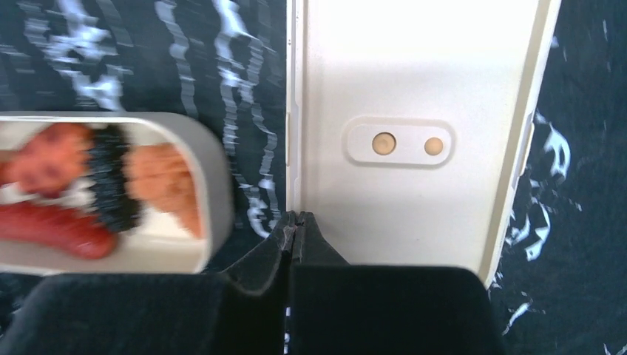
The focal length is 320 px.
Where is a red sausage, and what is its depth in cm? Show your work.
Position in the image: (53, 225)
Opposite edges: (53, 247), (62, 207)
Size in pixels = sqrt((62 - 53)^2 + (247 - 207)^2) = 41 px
True size: about 2.8 cm
Distance from the camera = focal length * true size / size in pixels = 320 * 2.8 / 41 = 21.9 cm
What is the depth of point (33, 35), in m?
0.21
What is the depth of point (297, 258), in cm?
8.8
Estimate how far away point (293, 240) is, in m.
0.10
